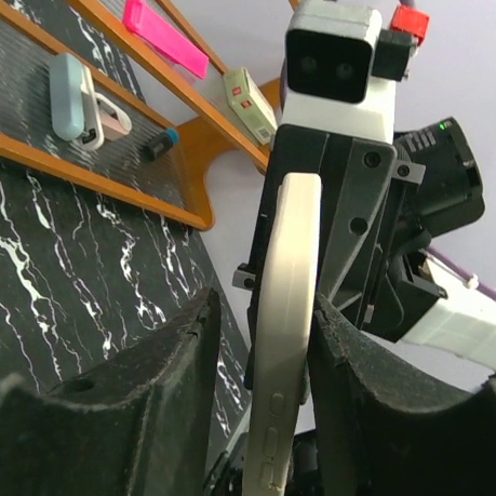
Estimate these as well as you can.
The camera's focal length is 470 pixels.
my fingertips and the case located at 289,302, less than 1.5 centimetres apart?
no
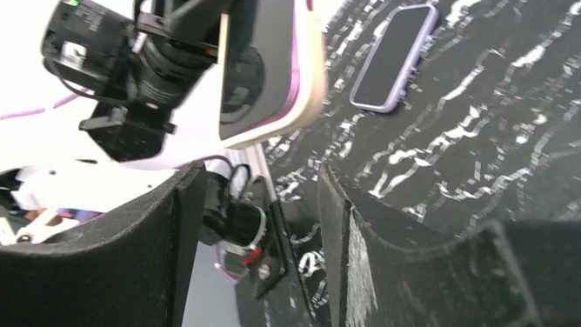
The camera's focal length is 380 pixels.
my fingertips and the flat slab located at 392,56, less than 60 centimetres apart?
yes
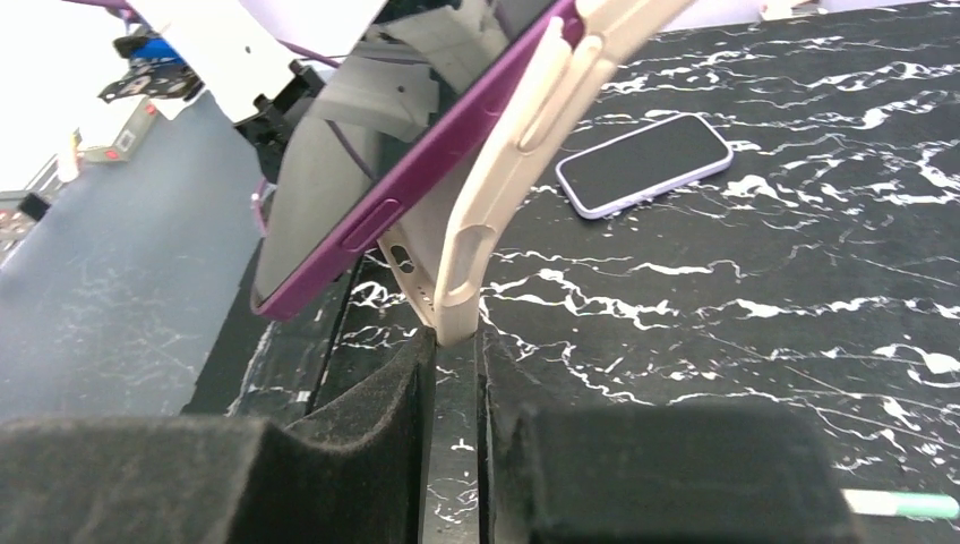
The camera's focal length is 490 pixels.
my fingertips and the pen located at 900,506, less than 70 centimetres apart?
yes
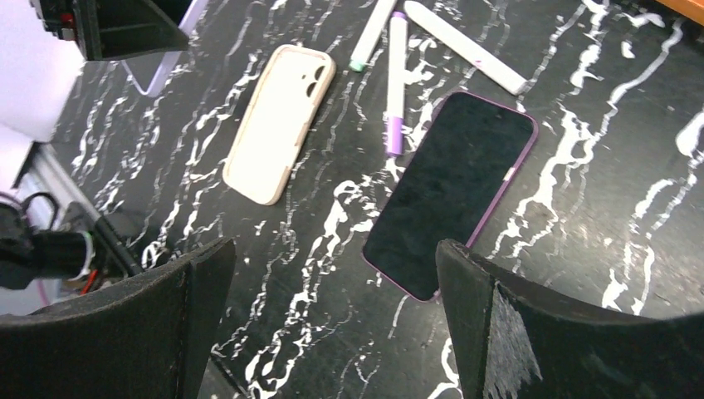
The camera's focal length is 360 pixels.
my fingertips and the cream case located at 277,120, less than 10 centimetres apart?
no
